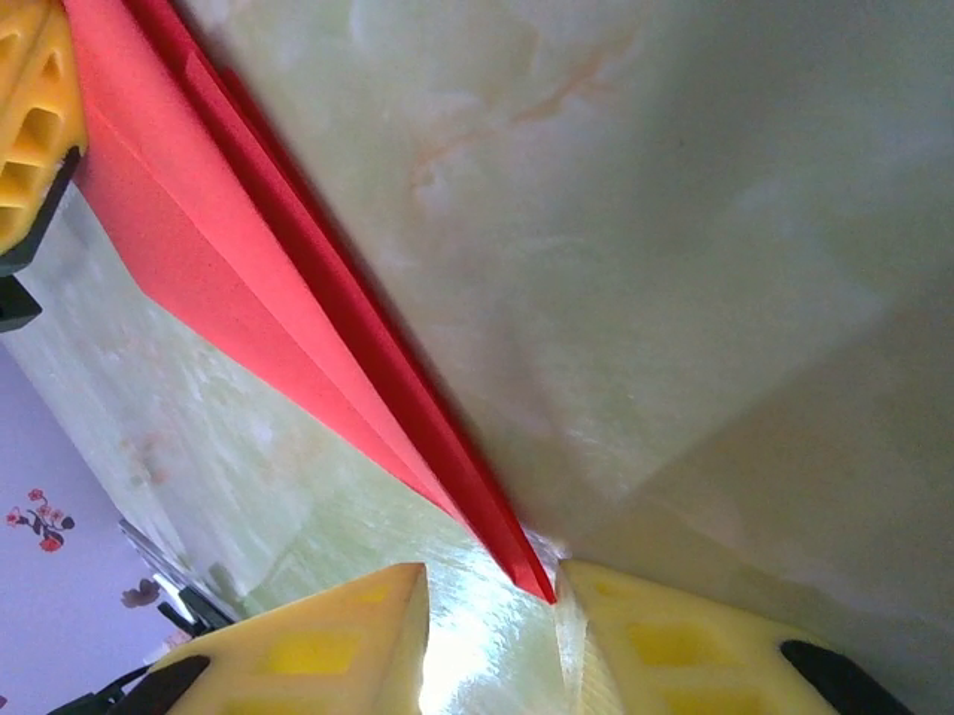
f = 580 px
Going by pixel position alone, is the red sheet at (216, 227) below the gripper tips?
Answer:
no
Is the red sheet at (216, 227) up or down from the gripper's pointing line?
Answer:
up
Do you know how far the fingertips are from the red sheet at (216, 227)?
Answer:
~80 millimeters
